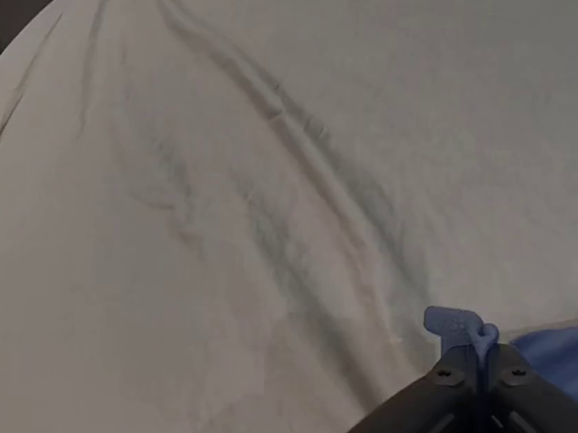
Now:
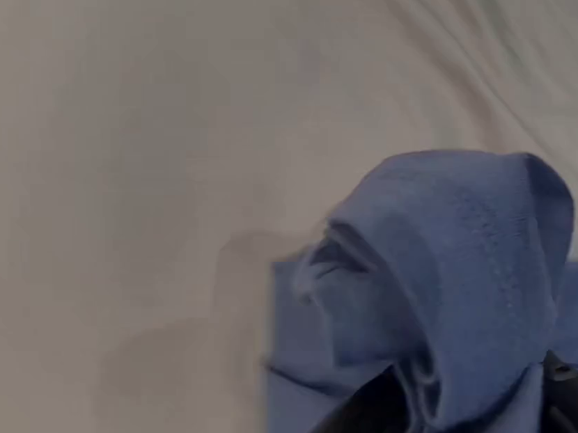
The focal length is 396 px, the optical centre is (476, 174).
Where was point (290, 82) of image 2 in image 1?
out of view
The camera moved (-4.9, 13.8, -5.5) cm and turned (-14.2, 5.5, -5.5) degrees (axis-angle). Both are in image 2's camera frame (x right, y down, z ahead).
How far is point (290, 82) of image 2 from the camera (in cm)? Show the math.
Match in image 1: out of view, so can't triangulate
Depth ≈ 20.6 cm
